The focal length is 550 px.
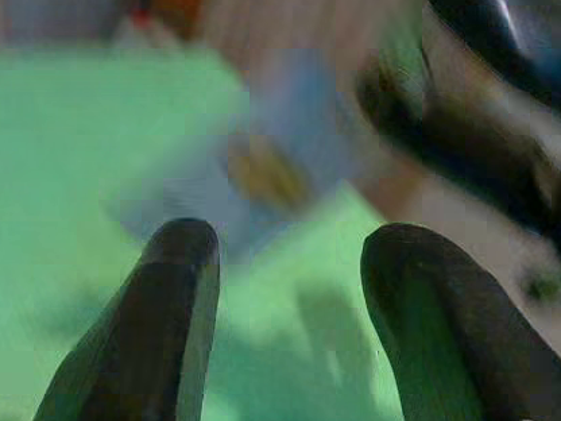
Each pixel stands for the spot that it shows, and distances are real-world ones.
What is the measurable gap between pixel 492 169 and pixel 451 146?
1.2 cm

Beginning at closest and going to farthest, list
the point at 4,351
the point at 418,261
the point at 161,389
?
the point at 161,389 → the point at 418,261 → the point at 4,351

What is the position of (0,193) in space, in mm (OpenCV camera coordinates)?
(-163, -10, 311)

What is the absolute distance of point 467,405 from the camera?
0.208 ft

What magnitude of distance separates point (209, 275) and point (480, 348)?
0.147 feet

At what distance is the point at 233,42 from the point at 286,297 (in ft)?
2.146

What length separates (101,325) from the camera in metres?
0.068

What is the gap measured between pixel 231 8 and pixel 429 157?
0.793 meters

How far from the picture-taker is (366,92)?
0.153m

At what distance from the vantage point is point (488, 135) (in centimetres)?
14.5

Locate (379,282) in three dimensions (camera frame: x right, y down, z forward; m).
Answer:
(0.017, 0.012, 0.094)

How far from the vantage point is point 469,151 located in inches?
5.71

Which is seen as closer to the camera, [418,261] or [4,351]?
[418,261]

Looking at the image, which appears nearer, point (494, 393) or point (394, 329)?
point (494, 393)

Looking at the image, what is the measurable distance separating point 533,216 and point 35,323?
221 mm

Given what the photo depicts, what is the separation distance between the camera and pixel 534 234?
0.152m

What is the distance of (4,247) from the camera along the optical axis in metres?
0.284

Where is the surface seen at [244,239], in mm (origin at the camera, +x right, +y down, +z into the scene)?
(-12, 10, 183)

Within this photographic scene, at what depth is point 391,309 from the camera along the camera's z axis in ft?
0.294

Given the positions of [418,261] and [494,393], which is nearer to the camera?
[494,393]

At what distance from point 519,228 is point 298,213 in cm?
6.6

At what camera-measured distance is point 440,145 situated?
0.146m

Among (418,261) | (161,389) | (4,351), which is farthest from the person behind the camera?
(4,351)
